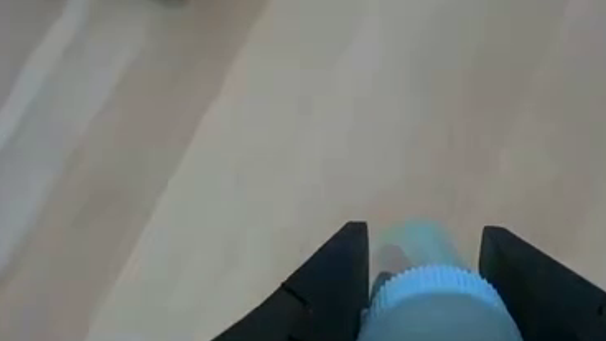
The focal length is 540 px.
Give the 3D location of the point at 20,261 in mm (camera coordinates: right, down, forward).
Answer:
(-133, 43, 278)

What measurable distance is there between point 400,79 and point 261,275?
0.118 metres

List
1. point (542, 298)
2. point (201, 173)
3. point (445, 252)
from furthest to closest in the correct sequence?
point (201, 173)
point (445, 252)
point (542, 298)

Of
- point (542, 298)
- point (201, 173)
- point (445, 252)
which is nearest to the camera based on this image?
point (542, 298)

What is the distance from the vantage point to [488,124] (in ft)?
0.840

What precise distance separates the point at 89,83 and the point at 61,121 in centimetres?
2.3

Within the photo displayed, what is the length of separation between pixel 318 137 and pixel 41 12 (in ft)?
0.520

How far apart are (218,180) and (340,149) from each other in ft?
0.202

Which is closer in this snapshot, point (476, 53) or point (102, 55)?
point (476, 53)

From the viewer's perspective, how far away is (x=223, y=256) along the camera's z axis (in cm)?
26.5

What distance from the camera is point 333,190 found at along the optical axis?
26.2 cm

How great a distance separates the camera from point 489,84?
0.259 m

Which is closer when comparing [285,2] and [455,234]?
[455,234]

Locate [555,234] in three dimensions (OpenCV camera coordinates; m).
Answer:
(0.123, 0.031, 0.244)

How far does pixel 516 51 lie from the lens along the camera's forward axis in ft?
0.851

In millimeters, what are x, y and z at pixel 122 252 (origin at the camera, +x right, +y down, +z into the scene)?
(-85, 39, 271)

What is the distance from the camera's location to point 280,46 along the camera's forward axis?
0.905ft

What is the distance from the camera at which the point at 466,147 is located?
256 millimetres

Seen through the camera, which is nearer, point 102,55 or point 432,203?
point 432,203

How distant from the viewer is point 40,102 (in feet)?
0.944

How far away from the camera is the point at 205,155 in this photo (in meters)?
0.273

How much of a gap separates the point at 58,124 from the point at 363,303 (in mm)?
246

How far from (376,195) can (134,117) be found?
0.127 meters
